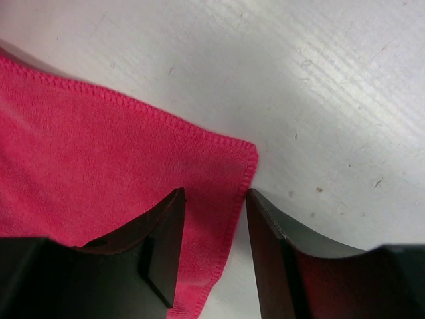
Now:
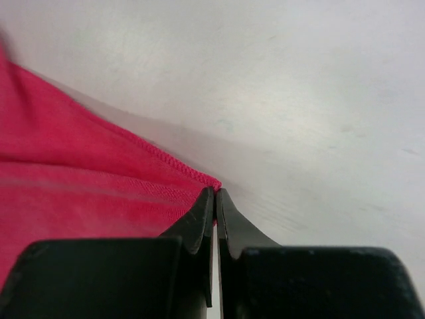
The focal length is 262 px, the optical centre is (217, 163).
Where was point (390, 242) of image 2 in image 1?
out of view
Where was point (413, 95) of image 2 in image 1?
out of view
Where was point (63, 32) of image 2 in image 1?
out of view
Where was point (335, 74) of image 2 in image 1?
out of view
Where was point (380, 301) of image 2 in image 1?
on the gripper
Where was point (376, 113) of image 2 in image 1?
out of view
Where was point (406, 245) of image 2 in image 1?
out of view
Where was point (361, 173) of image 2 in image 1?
out of view
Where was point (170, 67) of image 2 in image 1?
[399, 86]
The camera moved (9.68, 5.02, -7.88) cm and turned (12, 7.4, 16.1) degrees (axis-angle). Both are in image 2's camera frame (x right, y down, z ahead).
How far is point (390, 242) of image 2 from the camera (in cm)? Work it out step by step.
Same point in image 1: out of view, so can't triangulate
Depth ≈ 24.3 cm
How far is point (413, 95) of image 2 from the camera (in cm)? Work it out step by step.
Same point in image 1: out of view, so can't triangulate
Depth ≈ 22.2 cm
